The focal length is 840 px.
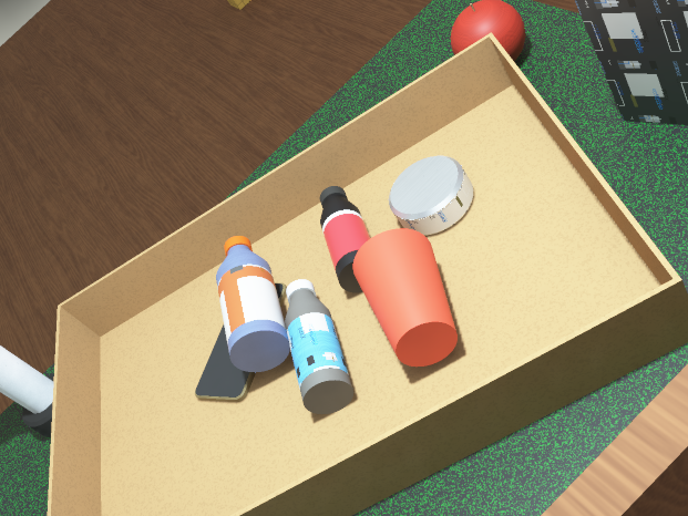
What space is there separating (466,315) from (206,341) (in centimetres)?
32.0

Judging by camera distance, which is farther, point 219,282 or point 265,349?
point 219,282

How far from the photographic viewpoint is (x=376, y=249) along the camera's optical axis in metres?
0.787

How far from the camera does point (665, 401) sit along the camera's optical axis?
29.4 centimetres

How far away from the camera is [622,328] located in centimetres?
63.7

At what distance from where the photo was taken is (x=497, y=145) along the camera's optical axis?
906 mm

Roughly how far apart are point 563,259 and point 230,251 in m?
0.353

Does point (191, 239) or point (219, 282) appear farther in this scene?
point (191, 239)

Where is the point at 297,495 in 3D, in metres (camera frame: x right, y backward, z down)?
(-0.038, -0.689, 0.194)

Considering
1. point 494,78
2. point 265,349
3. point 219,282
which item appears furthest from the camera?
point 494,78

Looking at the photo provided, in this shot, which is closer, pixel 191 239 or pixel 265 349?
pixel 265 349

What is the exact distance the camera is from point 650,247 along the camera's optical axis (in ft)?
2.117

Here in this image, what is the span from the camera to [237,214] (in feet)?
3.238

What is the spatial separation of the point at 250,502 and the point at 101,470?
0.220m

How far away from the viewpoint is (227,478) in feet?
2.681

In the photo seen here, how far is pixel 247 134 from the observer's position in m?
2.891

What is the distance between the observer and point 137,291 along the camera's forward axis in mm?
1031

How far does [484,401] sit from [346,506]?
15.6cm

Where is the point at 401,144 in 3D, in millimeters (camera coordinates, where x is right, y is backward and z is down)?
(66, -973, -131)

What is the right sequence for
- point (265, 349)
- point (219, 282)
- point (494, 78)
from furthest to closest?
1. point (494, 78)
2. point (219, 282)
3. point (265, 349)

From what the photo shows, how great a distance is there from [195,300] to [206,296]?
16 mm

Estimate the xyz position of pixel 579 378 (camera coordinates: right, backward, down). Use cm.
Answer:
(18.5, -66.7, 9.4)

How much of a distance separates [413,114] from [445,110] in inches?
1.48
